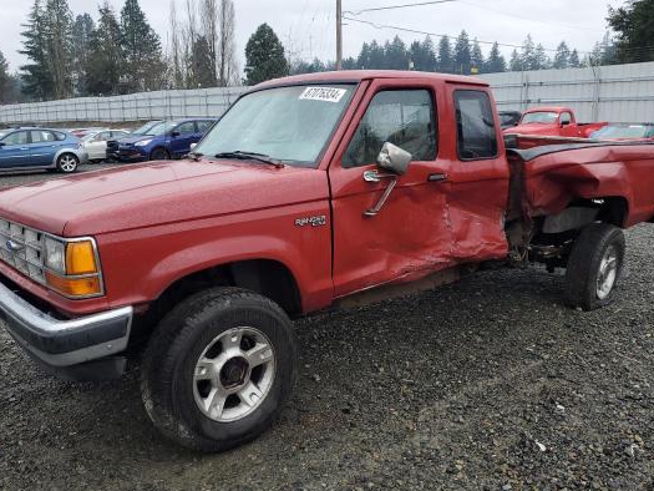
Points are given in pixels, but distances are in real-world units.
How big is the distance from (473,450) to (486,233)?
73.0 inches

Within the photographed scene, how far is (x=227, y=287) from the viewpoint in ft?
10.9

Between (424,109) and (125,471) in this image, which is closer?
(125,471)

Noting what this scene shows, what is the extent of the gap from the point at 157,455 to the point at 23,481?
0.67 m

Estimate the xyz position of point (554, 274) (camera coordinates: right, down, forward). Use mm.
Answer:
(2511, 324, 6651)

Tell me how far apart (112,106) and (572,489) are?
5363 cm

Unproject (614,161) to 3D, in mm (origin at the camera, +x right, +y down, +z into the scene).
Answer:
(2473, -722, 5219)

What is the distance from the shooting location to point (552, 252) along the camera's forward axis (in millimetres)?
5520

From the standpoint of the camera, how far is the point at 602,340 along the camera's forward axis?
15.7 ft

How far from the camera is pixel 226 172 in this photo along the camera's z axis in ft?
11.6

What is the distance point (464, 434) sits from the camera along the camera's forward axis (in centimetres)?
343

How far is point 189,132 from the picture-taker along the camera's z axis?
20.9 m

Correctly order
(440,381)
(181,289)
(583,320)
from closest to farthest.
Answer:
1. (181,289)
2. (440,381)
3. (583,320)

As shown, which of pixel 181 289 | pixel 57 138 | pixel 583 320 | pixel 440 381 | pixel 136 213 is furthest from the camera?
pixel 57 138

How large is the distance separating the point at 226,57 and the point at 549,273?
164ft

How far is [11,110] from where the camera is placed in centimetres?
6404

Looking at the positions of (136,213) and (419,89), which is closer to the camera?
(136,213)

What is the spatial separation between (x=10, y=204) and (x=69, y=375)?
114 cm

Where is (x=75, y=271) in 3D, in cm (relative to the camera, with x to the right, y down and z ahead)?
(-117, 12, 278)

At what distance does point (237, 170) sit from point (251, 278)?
653mm

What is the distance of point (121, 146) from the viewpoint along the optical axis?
2085 centimetres

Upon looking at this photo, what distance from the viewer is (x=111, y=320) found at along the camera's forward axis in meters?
2.83
